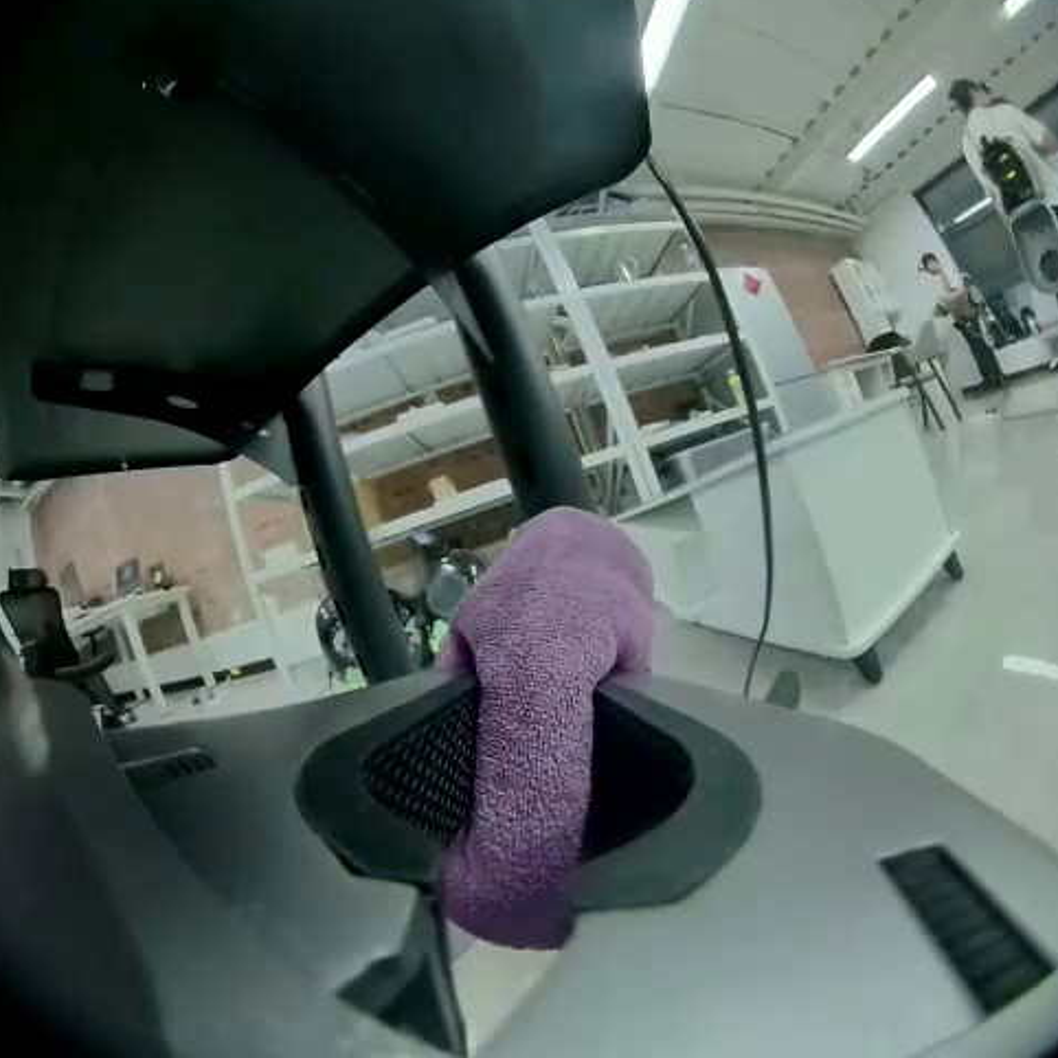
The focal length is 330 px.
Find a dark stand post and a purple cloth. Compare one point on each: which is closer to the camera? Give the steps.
Dark stand post: pixel (514, 389), depth ≈ 19.7 cm
Purple cloth: pixel (558, 615), depth ≈ 9.0 cm
Compare the depths: 9.0 < 19.7
Answer: purple cloth
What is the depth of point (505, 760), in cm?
7.3
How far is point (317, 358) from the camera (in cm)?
22.0
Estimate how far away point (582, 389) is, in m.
1.82
